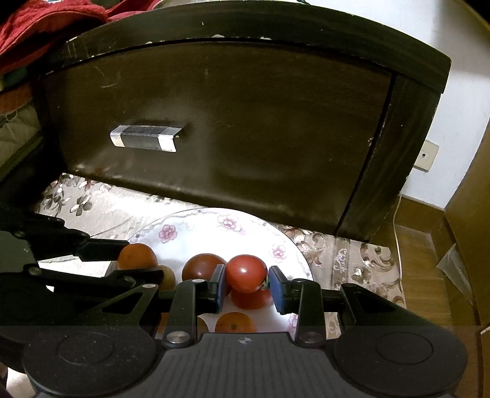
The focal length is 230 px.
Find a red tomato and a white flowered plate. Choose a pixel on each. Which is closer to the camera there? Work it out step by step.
Red tomato: at (245, 271), depth ≈ 13.7 cm
White flowered plate: at (225, 232), depth ≈ 23.2 cm
Depths: 13.7 < 23.2
Closer: red tomato
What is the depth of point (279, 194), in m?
0.238
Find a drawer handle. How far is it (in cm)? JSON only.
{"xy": [143, 137], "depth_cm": 20.9}
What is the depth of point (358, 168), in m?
0.190
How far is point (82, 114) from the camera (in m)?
0.224
